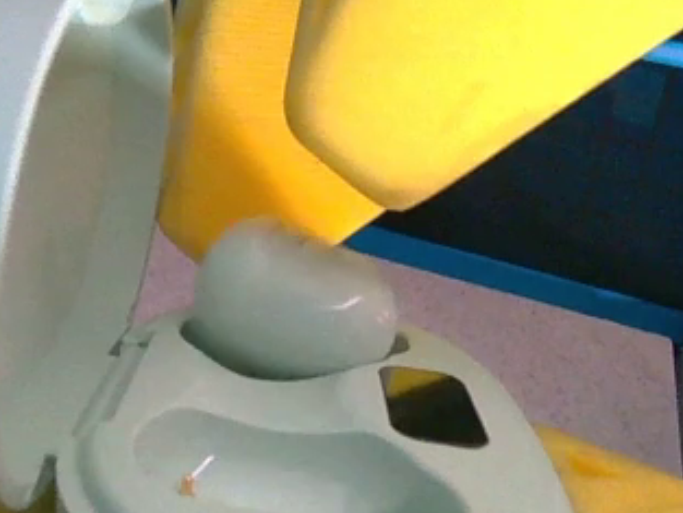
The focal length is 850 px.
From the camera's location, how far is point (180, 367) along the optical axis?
75mm

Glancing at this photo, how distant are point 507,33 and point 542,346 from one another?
0.606 m

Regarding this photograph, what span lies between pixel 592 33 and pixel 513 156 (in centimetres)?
67.5

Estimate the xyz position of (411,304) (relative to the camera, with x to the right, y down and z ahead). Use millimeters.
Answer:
(54, 36, 683)

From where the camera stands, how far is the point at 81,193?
0.087m

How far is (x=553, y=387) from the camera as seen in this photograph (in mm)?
617

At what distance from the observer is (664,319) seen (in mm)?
744

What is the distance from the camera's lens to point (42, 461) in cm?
6.3

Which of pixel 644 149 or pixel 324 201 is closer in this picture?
pixel 324 201

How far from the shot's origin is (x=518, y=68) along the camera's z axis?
0.243 feet

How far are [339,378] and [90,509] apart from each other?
0.027 metres

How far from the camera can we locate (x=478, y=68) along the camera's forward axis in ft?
0.243

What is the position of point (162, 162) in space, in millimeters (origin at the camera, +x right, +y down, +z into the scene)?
(-21, -11, 98)

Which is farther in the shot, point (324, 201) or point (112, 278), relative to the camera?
point (324, 201)

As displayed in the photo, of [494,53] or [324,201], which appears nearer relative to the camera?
[494,53]

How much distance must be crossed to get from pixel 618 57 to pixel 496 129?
1.2cm

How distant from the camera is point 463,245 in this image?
78.6 cm

